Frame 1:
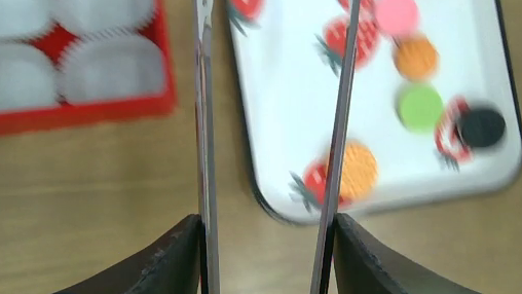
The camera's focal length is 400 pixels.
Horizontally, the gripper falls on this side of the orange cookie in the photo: left
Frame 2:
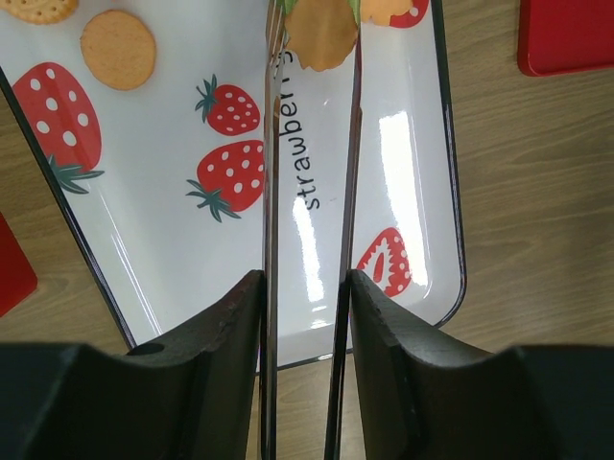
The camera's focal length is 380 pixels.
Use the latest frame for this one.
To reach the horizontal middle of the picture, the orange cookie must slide right.
